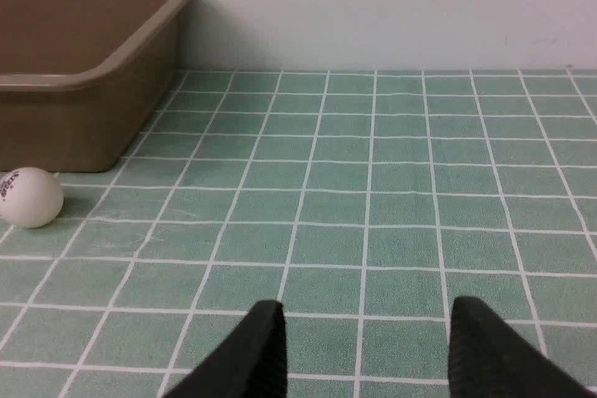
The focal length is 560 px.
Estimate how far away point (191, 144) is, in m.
0.47
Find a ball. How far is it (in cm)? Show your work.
Pixel: (29, 193)
Endpoints: (28, 167), (28, 227)
Apparent size = 227 - 167 = 60 px
Actual size ≈ 4.0 cm
Depth = focal length × actual size / apparent size = 560 × 4.0 / 60 = 37.3 cm
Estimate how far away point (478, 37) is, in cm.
56.3
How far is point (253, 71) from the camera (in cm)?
59.3
